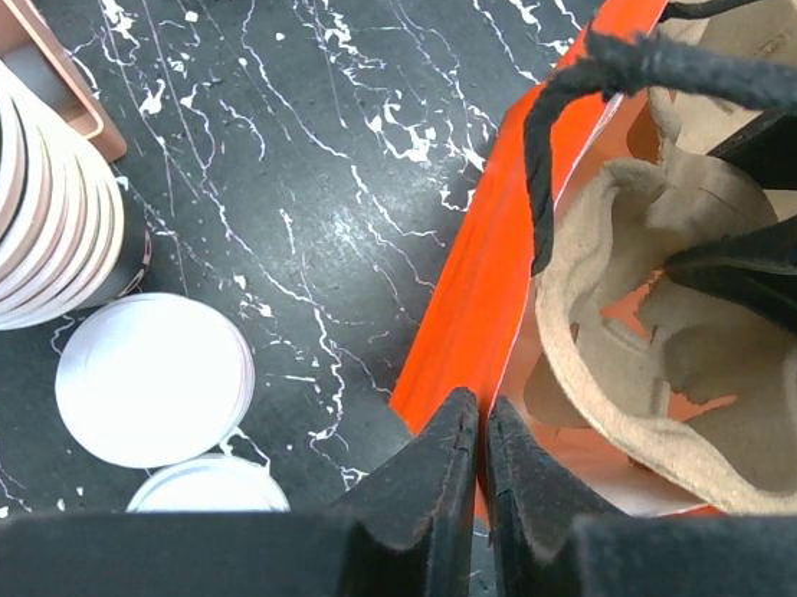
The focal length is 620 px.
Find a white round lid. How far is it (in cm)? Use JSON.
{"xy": [210, 484], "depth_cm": 34.3}
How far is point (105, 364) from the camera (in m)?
0.309
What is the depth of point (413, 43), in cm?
38.8
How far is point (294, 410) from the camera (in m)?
0.369
